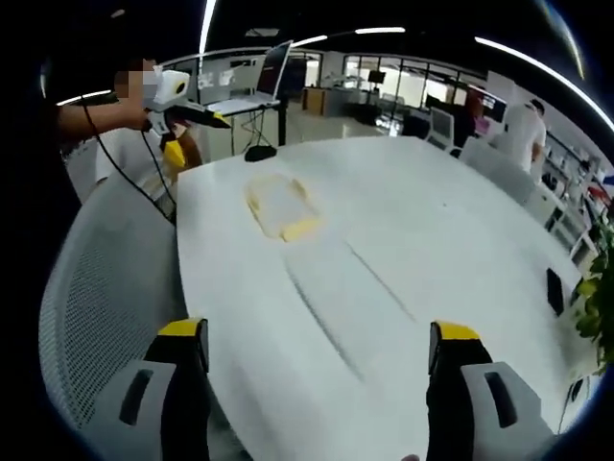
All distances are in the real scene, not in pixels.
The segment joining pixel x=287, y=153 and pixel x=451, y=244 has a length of 20.7 in.
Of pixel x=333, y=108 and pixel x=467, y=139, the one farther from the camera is pixel x=333, y=108.
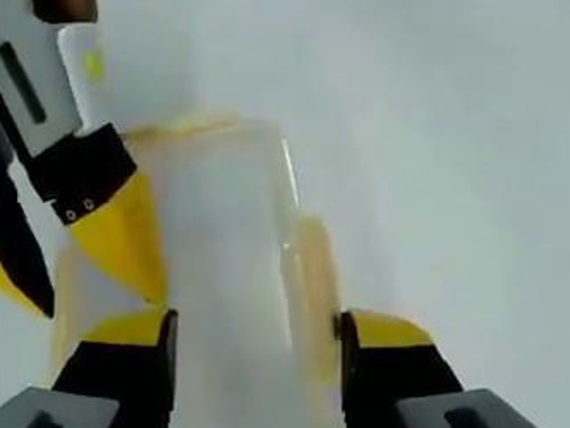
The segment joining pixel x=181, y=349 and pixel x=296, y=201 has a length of 4.4 in.
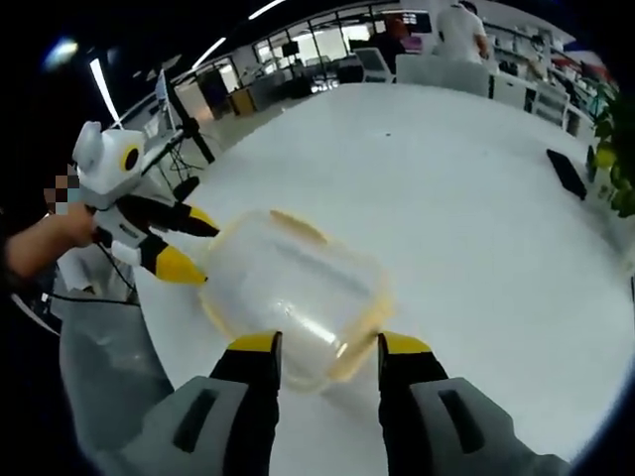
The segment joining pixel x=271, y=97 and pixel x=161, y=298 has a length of 201.6 in.
